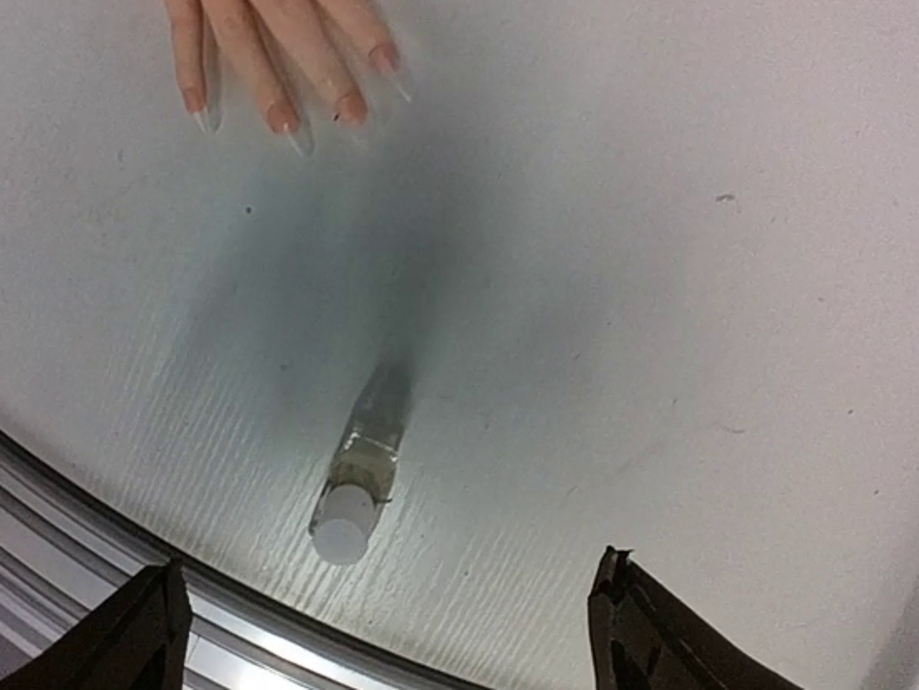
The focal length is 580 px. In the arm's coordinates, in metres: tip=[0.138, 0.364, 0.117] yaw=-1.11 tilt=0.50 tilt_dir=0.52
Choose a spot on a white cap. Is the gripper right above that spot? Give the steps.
White cap: at (355, 489)
Spot straight below the gripper: (407, 451)
Offset right in the image: about -0.016 m
Offset up in the image: about -0.003 m
Image right, in the arm's axes = (cos(yaw), sin(yaw)) = (cos(-1.11), sin(-1.11)) = (0.445, -0.896)
Image up, in the arm's axes = (-sin(yaw), cos(yaw)) = (0.896, 0.445)
Move = offset right * image right + offset up * image up = -0.016 * (0.445, -0.896) + (-0.003) * (0.896, 0.445) = (-0.010, 0.013) m
Target = tip + move = (0.138, 0.364) + (-0.010, 0.013) = (0.128, 0.377) m
Length of the move = sqrt((-0.010)^2 + 0.013^2) = 0.016 m
Lined up (within 0.02 m)? 0.016 < 0.02, so yes
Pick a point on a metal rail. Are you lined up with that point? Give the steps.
Metal rail: at (20, 525)
Spot straight below the gripper: (407, 451)
Offset right in the image: about -0.169 m
Offset up in the image: about -0.041 m
Image right, in the arm's axes = (cos(yaw), sin(yaw)) = (cos(-1.11), sin(-1.11)) = (0.445, -0.896)
Image up, in the arm's axes = (-sin(yaw), cos(yaw)) = (0.896, 0.445)
Move = offset right * image right + offset up * image up = -0.169 * (0.445, -0.896) + (-0.041) * (0.896, 0.445) = (-0.112, 0.133) m
Target = tip + move = (0.138, 0.364) + (-0.112, 0.133) = (0.026, 0.497) m
Length of the move = sqrt((-0.112)^2 + 0.133^2) = 0.174 m
Lined up (within 0.02 m)? 0.174 >= 0.02, so no
